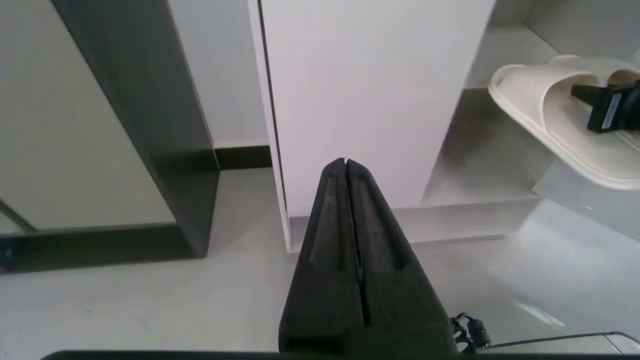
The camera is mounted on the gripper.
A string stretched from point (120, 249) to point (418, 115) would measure 580 millimeters.
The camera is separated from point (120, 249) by 613 millimeters.
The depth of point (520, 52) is 504 millimeters.
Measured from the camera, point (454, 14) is 329 millimeters away.
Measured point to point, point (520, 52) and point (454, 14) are 251 millimeters apart.
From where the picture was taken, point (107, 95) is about 359 millimeters away.
